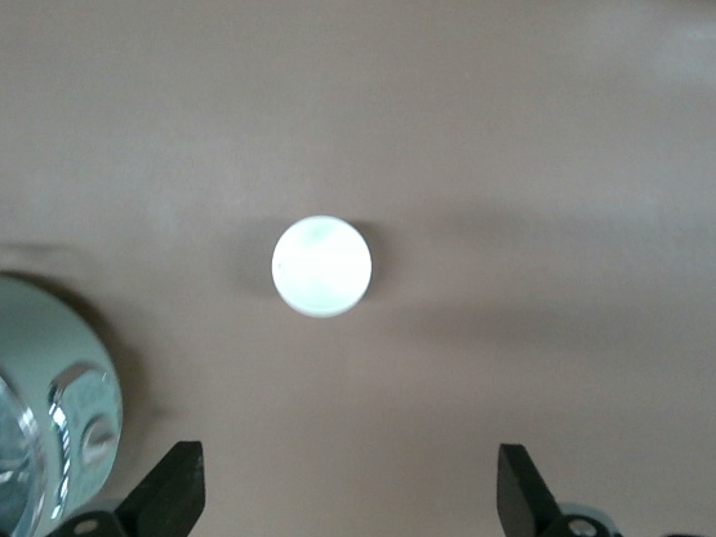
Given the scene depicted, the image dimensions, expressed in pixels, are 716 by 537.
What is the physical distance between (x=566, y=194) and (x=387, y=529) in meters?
0.38

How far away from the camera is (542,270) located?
0.48m

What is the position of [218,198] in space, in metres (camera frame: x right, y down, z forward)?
(-0.129, -0.065, 0.473)

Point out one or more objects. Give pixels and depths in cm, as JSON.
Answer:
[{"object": "pot", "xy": [31, 394], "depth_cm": 36.7}]

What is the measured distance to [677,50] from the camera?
0.45 meters

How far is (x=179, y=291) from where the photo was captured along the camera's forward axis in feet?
1.59

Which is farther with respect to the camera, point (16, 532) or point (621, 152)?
point (621, 152)

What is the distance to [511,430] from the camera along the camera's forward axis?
496 mm

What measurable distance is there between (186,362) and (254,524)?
18.4 centimetres

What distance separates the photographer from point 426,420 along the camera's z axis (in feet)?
1.63

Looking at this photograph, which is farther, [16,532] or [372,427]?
[372,427]

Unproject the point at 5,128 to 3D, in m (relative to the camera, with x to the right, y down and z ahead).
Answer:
(-0.318, -0.126, 0.468)

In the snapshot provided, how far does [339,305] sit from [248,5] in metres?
0.28

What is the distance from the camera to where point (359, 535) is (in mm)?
511

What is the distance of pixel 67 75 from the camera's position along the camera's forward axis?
0.46m

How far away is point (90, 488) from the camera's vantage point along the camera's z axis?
16.68 inches

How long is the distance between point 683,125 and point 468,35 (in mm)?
221

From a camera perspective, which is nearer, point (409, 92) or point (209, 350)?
point (409, 92)
